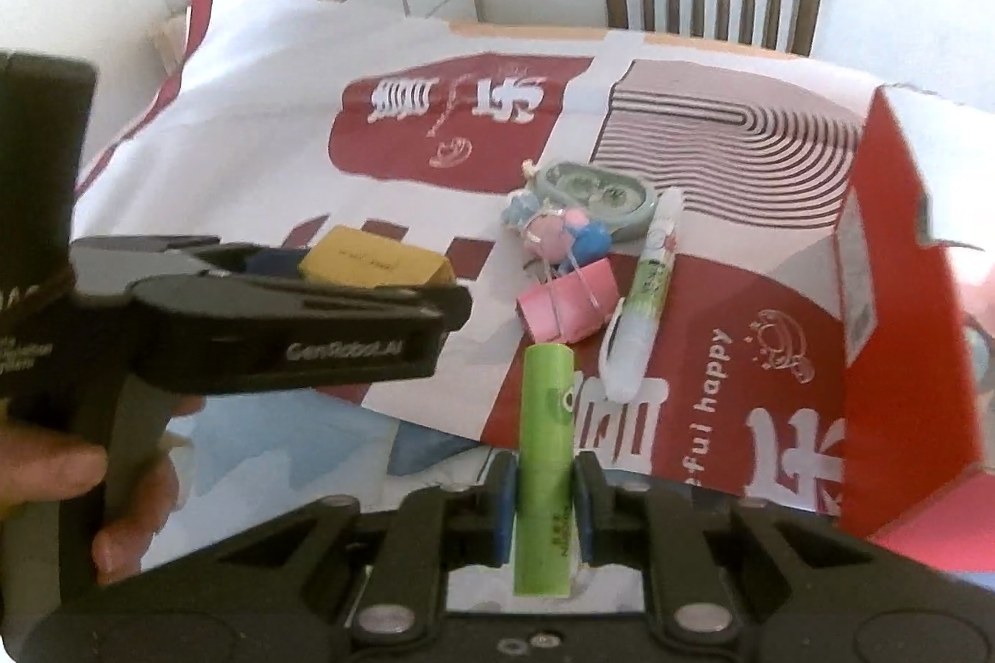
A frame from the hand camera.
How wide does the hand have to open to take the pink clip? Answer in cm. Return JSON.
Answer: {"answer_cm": 3.3}
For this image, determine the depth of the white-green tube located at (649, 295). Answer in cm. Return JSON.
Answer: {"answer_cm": 25.8}
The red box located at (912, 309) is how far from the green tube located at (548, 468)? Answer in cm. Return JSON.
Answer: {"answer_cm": 14.8}
